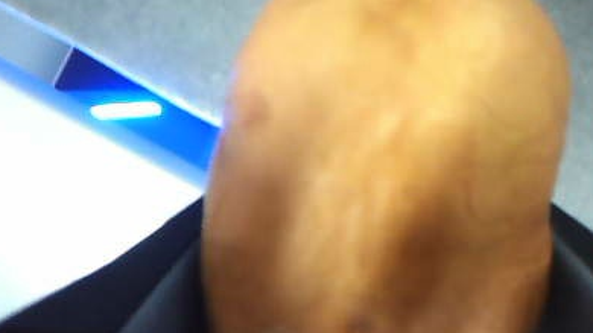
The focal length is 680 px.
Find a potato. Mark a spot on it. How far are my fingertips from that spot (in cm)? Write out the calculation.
Where the fingertips would meet: pixel (382, 201), depth ≈ 13.4 cm
Potato: pixel (376, 231), depth ≈ 8.3 cm
Forward = object depth − fingertip depth = 8.3 − 13.4 = -5.1 cm
Right of the fingertips ≈ -0.1 cm
Down from the fingertips ≈ -0.6 cm
Distance = √(forward² + right² + down²) = √((-5.1)² + (-0.1)² + (-0.6)²) = 5.1 cm
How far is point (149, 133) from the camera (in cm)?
28.5
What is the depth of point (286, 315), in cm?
8.7
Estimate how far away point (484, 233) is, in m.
0.089
